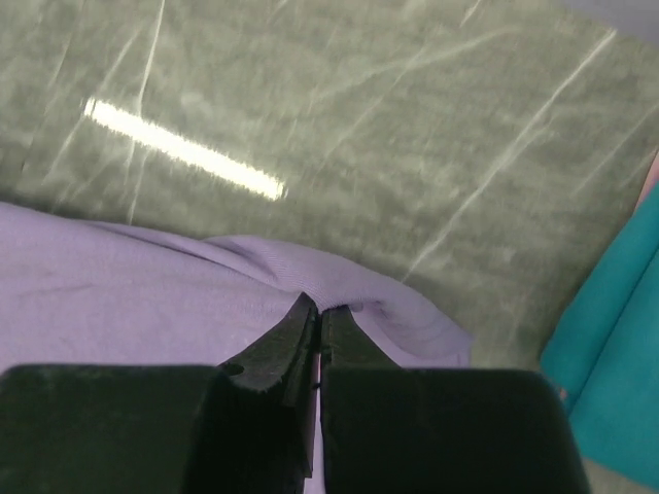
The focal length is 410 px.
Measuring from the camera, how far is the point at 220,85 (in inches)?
8.72

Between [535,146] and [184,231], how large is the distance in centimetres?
20.0

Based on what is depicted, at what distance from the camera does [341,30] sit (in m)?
0.218

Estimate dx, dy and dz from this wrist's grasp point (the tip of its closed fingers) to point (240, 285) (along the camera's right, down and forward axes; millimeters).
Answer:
(-48, 4, 73)

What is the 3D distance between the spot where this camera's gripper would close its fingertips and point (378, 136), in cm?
11.0

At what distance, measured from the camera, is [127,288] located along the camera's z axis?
23.0 cm

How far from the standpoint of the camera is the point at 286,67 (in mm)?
220

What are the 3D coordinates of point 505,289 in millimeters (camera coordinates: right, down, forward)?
(94, 25, 226)

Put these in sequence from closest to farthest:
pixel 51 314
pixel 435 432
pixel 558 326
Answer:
1. pixel 435 432
2. pixel 558 326
3. pixel 51 314

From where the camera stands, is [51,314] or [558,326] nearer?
[558,326]

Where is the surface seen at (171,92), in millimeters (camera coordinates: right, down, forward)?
(-92, -85, 222)

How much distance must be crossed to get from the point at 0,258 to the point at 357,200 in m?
0.204

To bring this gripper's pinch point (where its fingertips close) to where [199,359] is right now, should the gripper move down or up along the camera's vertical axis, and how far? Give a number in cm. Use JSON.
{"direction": "down", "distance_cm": 4.9}

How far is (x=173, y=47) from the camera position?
8.68 inches

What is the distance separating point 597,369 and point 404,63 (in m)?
0.184

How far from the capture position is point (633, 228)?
0.651 feet

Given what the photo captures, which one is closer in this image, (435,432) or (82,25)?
(435,432)

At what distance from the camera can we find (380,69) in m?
0.219

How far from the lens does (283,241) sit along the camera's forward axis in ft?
0.745

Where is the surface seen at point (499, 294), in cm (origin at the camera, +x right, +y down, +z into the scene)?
(9.1, 2.8, 22.7)

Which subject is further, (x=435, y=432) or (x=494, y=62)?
(x=494, y=62)

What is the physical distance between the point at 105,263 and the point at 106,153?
62 millimetres

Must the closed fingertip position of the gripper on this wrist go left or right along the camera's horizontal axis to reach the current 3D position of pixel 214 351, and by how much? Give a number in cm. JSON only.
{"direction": "left", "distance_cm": 6.6}

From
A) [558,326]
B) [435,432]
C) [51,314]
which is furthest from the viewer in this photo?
[51,314]

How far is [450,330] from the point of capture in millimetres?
227

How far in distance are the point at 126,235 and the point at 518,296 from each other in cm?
22.3

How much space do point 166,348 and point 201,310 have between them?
0.108 feet
